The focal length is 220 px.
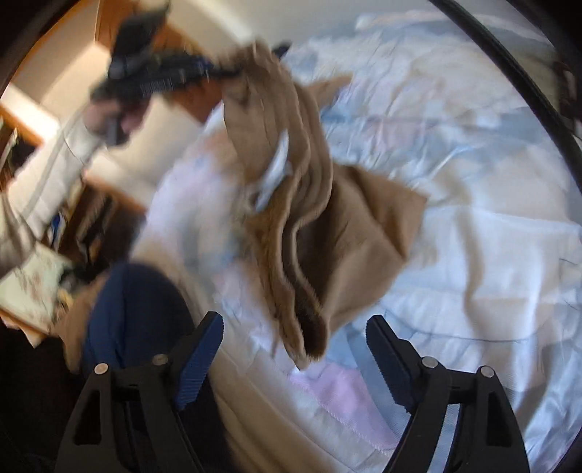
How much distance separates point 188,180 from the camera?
56.2 centimetres

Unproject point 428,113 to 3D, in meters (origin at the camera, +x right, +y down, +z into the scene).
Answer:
(0.206, -0.208, 0.243)

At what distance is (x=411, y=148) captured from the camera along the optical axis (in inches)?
9.75

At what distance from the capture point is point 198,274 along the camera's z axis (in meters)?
0.401

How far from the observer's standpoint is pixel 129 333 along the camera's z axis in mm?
256

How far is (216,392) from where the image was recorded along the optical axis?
0.959 ft

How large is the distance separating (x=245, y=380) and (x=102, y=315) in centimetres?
24.2

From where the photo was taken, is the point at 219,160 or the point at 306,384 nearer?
the point at 306,384

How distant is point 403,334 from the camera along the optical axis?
184 millimetres

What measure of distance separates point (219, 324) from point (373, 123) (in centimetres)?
35.2

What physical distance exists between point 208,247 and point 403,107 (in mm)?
422

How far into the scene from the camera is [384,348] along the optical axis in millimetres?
88

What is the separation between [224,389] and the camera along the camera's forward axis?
0.939 ft

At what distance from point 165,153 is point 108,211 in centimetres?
110.1

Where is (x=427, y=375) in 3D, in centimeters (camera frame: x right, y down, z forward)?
(4.9, 4.5, 6.2)

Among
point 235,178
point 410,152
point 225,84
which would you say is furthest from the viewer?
point 235,178

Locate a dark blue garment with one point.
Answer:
[138,312]

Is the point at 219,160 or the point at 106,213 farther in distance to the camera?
the point at 106,213
